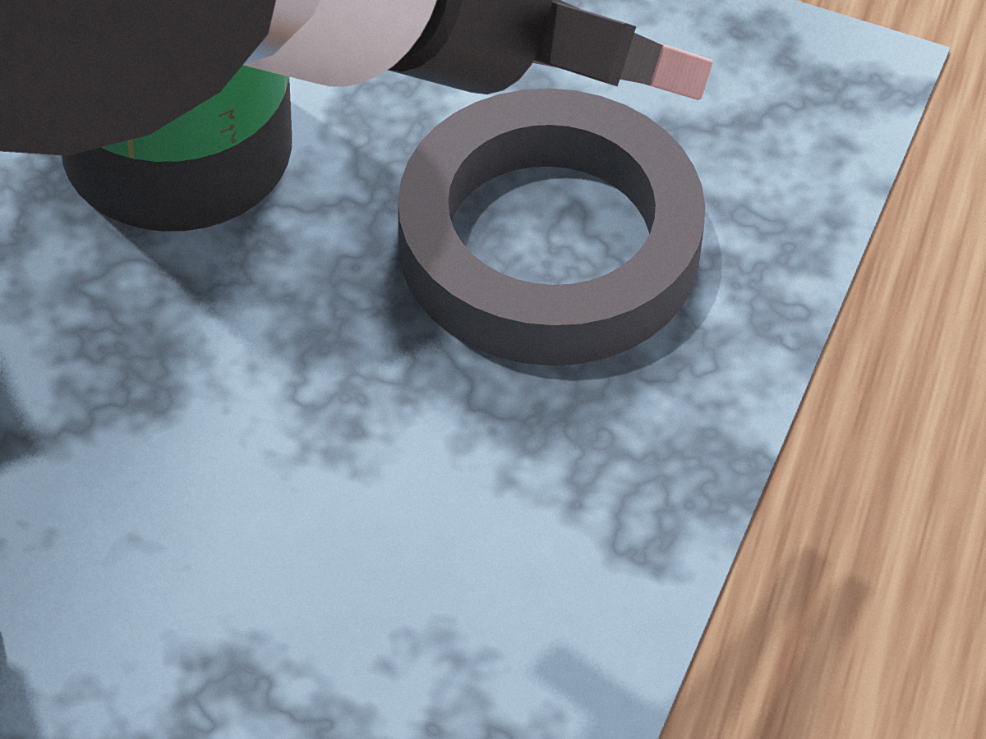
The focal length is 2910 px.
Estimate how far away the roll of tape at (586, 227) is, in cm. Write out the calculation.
Actual size ≈ 11.1 cm
Edges: (398, 227), (703, 227)
Size in pixels = 703 - 398 = 305 px
Distance from the camera = focal length · actual size / size in pixels = 2910 · 11.1 / 305 = 105.9 cm
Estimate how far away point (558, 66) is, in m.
0.77
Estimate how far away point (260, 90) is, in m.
1.05
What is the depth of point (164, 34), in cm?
64.6
